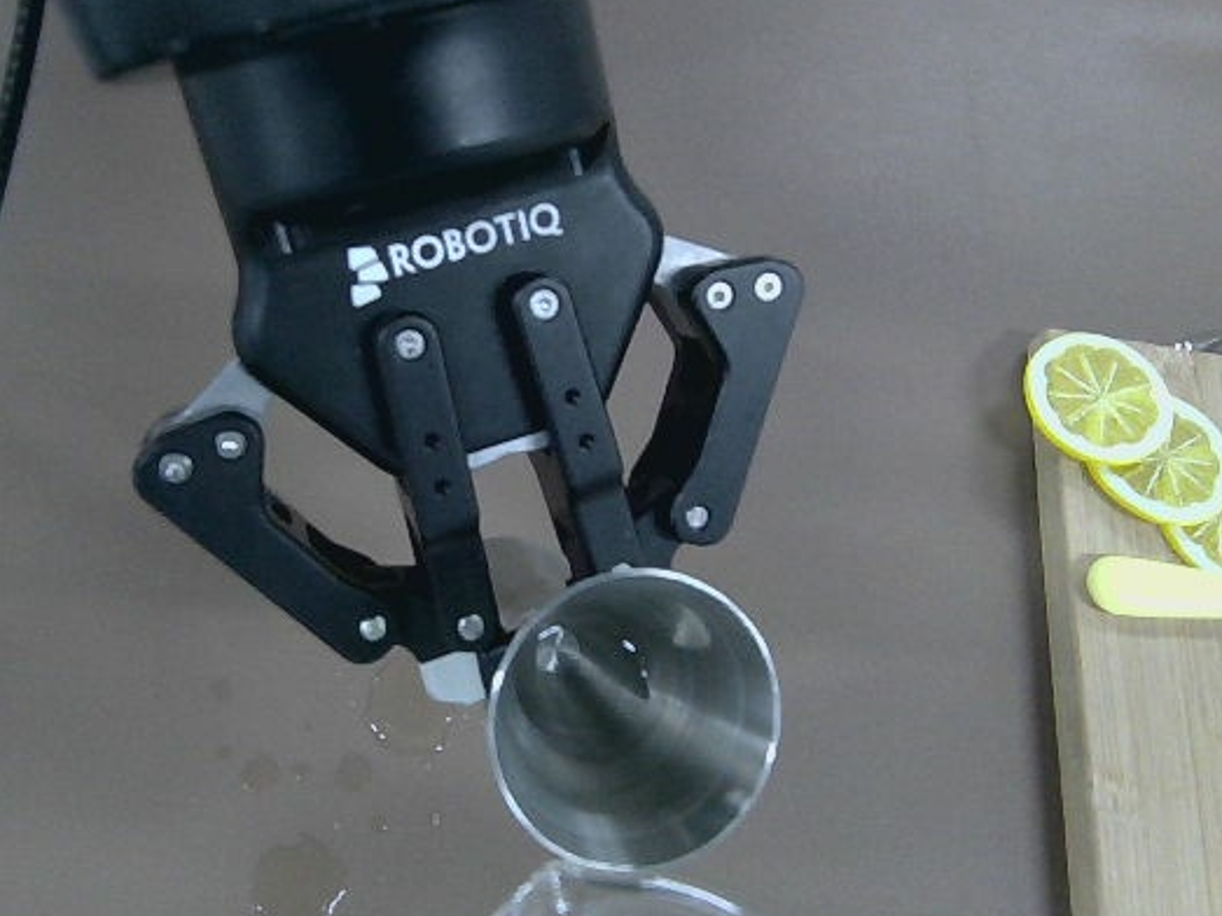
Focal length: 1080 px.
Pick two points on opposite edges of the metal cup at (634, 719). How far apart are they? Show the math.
Actual size ~ 5.1 cm
Edges: (634, 568), (634, 868)
Size in pixels = 868 - 568 = 300 px
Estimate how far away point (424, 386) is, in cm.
20.2
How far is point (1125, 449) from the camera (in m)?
0.42
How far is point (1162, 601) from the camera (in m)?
0.40
